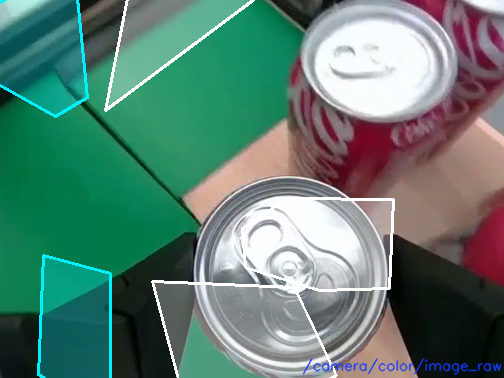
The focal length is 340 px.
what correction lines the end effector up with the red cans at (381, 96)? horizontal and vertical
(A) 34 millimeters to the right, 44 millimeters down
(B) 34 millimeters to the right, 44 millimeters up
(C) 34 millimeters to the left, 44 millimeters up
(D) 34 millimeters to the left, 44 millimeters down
B
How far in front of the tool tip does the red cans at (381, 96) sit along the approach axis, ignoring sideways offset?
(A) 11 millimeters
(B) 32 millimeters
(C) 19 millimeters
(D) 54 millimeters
B
